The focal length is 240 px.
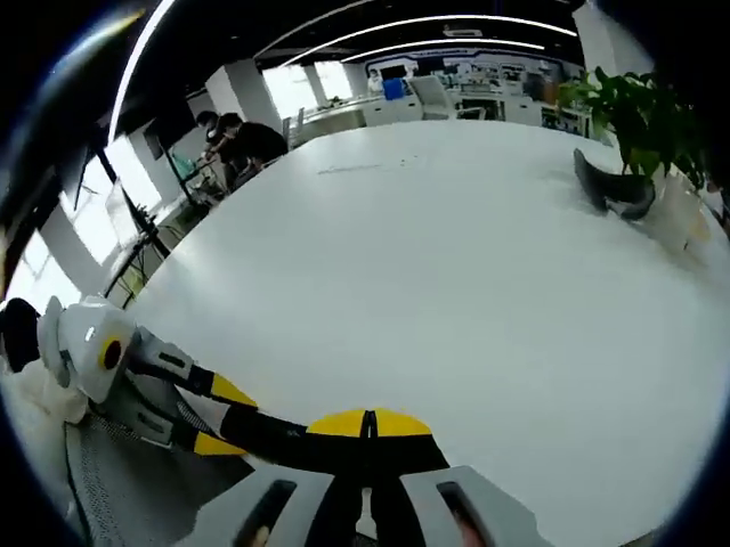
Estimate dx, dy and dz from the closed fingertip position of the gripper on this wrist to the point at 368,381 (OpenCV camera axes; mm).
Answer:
(-9, 16, 58)

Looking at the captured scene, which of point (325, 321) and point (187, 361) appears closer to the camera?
point (187, 361)

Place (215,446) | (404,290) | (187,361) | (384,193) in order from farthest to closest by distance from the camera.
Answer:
(384,193) → (404,290) → (187,361) → (215,446)

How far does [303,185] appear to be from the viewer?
53.8 centimetres

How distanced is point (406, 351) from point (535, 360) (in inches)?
4.34

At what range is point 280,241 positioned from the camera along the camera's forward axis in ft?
1.24

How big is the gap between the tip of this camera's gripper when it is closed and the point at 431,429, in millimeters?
58

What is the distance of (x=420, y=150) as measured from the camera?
1.673 feet

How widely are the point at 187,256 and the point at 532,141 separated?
1.00m

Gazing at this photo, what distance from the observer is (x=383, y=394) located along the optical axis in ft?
0.57

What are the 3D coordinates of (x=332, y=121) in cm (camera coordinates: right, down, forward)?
(-47.5, -246.5, 278.0)

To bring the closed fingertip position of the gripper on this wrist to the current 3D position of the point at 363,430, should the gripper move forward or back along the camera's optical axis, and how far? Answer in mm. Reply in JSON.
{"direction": "back", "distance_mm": 48}

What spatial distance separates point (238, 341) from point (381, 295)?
17.5 centimetres

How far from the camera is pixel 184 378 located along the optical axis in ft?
0.51

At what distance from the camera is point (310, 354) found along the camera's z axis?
217mm

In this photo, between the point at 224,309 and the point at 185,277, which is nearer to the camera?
the point at 224,309

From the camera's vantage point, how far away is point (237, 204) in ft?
2.06

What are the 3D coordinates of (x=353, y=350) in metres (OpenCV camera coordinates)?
(-0.011, 0.051, 0.209)

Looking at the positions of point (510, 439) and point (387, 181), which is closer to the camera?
point (510, 439)

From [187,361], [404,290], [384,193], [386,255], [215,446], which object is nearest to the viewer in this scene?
[215,446]

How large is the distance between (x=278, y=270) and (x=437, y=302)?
219 mm

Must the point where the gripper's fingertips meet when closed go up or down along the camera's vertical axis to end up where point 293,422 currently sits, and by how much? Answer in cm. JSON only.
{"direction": "down", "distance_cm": 5.4}

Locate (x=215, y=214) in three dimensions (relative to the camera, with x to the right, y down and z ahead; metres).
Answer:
(-0.505, -0.263, 0.661)

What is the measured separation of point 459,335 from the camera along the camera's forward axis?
0.620 feet

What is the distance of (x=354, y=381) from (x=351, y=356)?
0.02 m

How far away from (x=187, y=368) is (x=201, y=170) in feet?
6.58

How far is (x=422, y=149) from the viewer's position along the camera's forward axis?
51.3 cm
